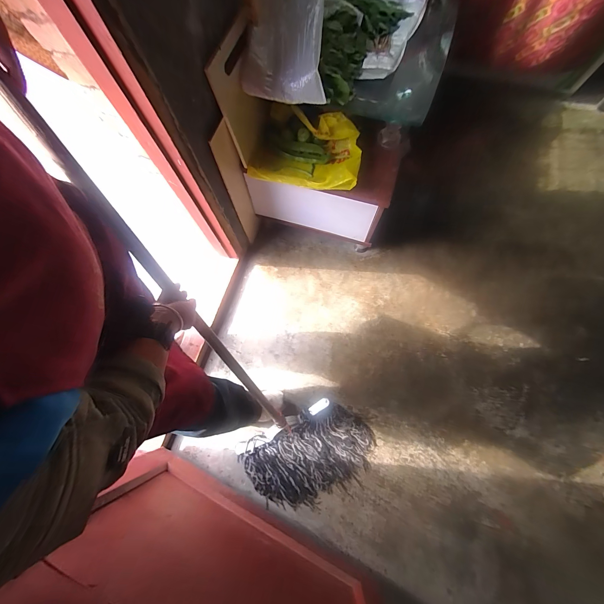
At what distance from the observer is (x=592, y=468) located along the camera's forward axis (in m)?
0.96

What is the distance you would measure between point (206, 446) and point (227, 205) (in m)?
0.88

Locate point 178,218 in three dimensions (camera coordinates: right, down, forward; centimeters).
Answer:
(-44.1, -29.8, 98.1)

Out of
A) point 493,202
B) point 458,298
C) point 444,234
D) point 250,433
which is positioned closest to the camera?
point 250,433

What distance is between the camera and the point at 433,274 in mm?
1189

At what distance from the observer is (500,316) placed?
113.6 centimetres

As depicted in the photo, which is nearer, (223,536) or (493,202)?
(223,536)

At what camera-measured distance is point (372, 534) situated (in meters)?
0.93

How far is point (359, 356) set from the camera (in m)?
1.10

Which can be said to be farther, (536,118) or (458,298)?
(536,118)

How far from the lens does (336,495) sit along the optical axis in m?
0.96

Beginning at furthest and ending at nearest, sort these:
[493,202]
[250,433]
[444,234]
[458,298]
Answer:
[444,234] > [493,202] > [458,298] > [250,433]

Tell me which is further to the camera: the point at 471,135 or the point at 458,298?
the point at 471,135

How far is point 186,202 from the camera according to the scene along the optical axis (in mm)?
843

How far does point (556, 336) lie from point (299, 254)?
1105 millimetres

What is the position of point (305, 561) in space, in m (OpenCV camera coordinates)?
(0.010, 0.730, 0.774)

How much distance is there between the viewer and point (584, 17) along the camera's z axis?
3.770 feet

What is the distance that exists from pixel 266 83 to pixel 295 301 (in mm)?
741

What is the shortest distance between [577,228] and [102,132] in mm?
1873

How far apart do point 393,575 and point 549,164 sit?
1.86 m

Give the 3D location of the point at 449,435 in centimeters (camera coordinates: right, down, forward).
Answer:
(54.5, 49.3, 101.7)

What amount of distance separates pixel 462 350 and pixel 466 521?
592mm

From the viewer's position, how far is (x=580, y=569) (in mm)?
922
